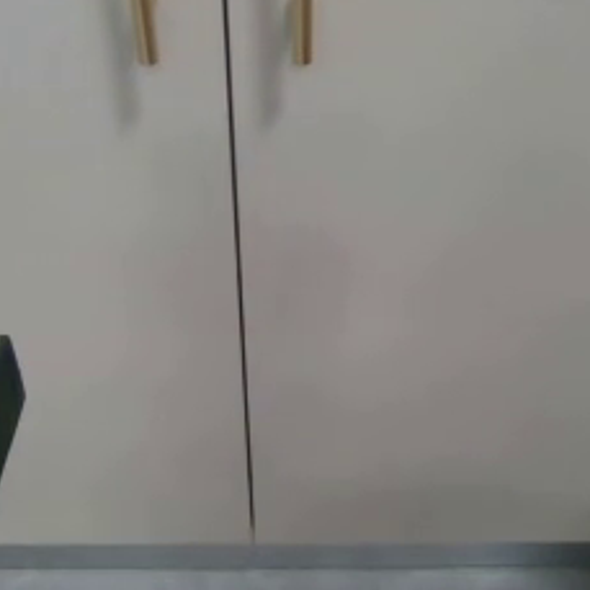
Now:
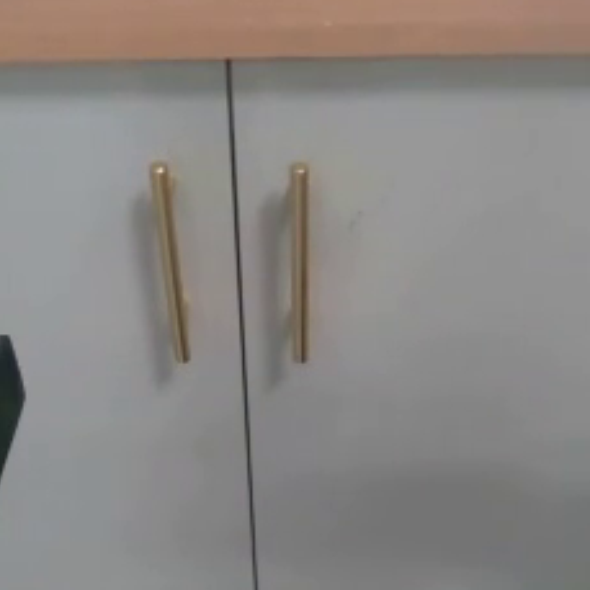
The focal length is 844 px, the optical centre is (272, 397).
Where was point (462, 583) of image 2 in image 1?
[496, 433]
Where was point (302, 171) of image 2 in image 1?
out of view
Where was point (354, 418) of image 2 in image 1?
[369, 178]
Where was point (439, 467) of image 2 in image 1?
[473, 256]
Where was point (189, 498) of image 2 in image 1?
[165, 303]
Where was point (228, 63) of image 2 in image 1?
out of view
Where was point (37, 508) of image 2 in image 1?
out of view
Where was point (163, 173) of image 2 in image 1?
out of view
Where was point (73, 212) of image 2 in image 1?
out of view
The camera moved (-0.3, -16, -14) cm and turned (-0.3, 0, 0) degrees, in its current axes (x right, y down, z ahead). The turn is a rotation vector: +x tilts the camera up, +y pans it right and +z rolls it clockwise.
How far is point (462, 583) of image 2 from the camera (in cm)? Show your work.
In image 1: (496, 433)
Lens distortion: small
With the camera's turn undone = (496, 433) rotated by (0.3, 0, 0) degrees = (496, 429)
Disparity in y = 429 − 583 = -154 px
Pixels from centre = 429 − 397 = 32 px
Depth = (focal length × move down − pixels from centre × move ahead) / disparity = (844 × (-16) − 32 × (-14)) / (-154) = (-13504 − (-448)) / (-154) = -13056 / (-154) = 84.8 cm
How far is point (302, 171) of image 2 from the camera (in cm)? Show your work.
In image 1: out of view, so can't triangulate
Depth ≈ 49.4 cm
